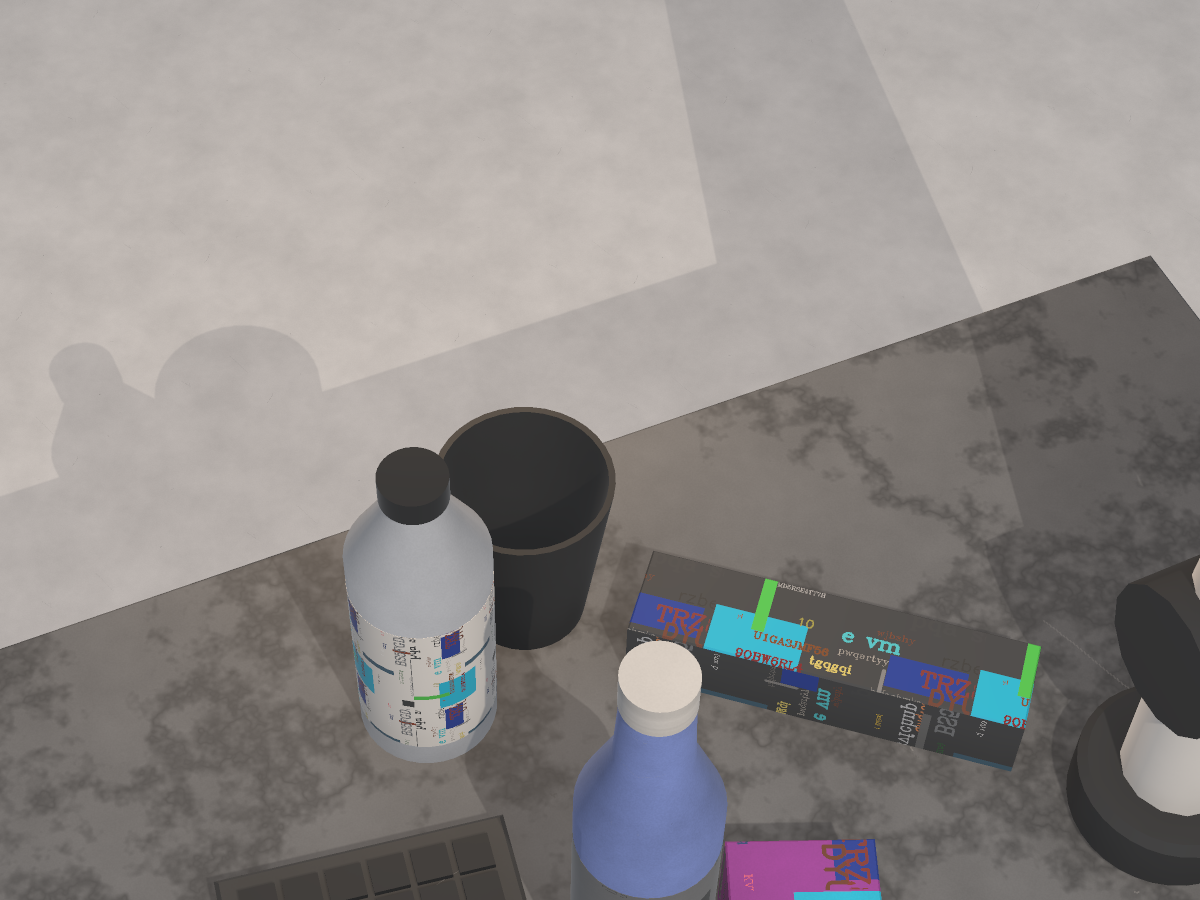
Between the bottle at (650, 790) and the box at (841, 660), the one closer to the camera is the bottle.
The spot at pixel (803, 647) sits 107.4 cm from the camera.
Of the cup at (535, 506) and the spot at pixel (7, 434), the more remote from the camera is the spot at pixel (7, 434).
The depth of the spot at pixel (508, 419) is 108.1 cm.
